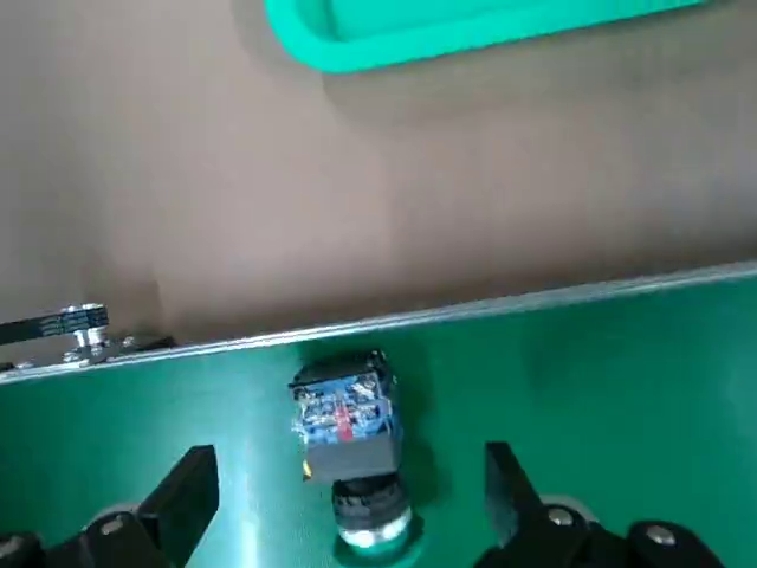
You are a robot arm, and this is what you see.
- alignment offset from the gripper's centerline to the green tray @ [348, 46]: 1 cm to the left and 16 cm up
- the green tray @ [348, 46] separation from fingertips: 18 cm
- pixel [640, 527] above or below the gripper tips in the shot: below
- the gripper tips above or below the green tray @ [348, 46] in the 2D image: below
